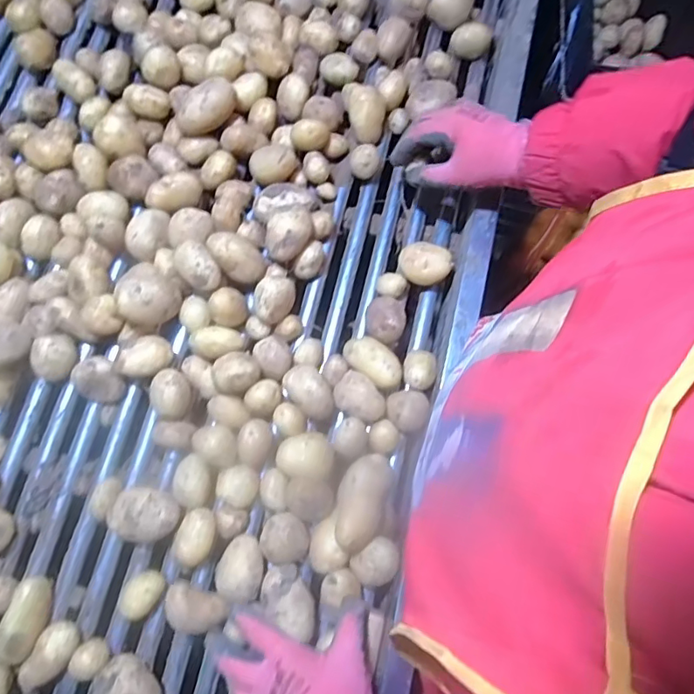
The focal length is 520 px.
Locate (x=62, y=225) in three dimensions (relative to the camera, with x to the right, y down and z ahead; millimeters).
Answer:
(-304, -129, 556)

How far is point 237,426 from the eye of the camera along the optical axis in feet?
1.645

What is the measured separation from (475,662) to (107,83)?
0.663 metres

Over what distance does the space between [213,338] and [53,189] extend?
0.771 feet

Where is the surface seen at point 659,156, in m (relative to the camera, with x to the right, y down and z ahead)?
(0.240, -0.146, 0.409)

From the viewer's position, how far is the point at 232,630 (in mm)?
449

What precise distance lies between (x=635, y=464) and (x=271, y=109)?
0.544m

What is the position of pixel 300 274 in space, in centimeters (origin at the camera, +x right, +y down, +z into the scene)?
(-5.1, -7.7, 56.3)

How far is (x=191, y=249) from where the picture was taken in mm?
513

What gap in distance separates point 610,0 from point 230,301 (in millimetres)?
987

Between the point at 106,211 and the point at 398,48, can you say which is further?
the point at 398,48

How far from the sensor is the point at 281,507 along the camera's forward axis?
1.602 ft

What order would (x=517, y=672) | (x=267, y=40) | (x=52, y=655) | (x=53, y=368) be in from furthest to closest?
(x=267, y=40), (x=53, y=368), (x=52, y=655), (x=517, y=672)

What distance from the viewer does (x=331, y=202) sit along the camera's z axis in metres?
0.595

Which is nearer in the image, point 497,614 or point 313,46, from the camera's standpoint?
point 497,614

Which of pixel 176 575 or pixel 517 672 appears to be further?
pixel 176 575

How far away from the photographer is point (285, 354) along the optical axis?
52.7 cm

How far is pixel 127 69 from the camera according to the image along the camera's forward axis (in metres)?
0.598

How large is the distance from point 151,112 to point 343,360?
0.349 meters

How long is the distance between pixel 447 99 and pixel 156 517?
21.07 inches

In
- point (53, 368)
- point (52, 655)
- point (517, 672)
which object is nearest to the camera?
point (517, 672)

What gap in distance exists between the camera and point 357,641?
42.1 cm

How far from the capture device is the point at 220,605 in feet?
1.519
